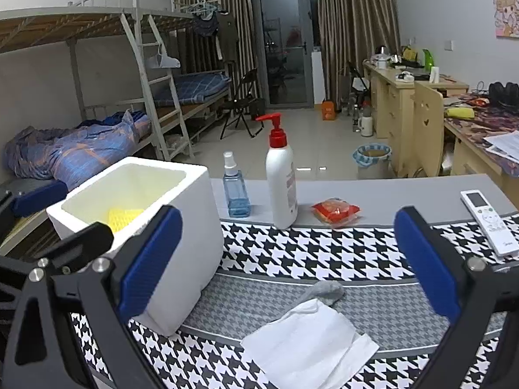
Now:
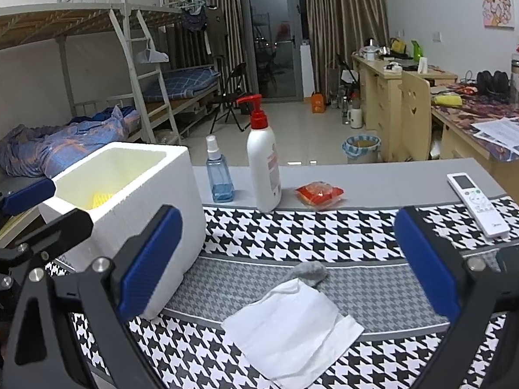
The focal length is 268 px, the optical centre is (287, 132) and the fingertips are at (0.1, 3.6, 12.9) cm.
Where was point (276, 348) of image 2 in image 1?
[295, 366]
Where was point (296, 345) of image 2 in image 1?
[314, 363]
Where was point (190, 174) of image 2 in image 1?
[210, 193]
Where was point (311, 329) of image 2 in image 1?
[329, 348]
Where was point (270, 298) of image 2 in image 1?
[289, 318]
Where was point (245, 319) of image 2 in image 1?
[265, 338]
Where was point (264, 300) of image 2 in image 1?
[283, 319]
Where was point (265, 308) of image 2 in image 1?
[284, 327]
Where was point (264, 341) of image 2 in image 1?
[284, 359]
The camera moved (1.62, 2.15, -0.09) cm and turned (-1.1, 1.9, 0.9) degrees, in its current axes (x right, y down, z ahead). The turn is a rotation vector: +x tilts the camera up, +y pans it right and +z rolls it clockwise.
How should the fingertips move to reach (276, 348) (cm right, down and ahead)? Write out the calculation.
Match in image 1: (295, 366)
Lens distortion: too large to triangulate
Depth ≈ 19.8 cm
Right of the camera ≈ -1.1 cm
Down from the camera ≈ 21.1 cm
From the fingertips = (right, down, depth) − fingertips = (-1.1, 21.1, 19.8) − (0.1, 3.6, 12.9) = (-1.2, 17.5, 6.9) cm
Would the fingertips close on that exact spot? no
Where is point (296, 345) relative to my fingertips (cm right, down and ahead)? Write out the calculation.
Match in image 1: (314, 363)
Lens distortion: too large to triangulate
Depth ≈ 20.1 cm
Right of the camera ≈ 0.9 cm
Down from the camera ≈ 20.9 cm
From the fingertips = (right, down, depth) − fingertips = (0.9, 20.9, 20.1) − (0.1, 3.6, 12.9) = (0.8, 17.3, 7.2) cm
Would the fingertips close on that exact spot? no
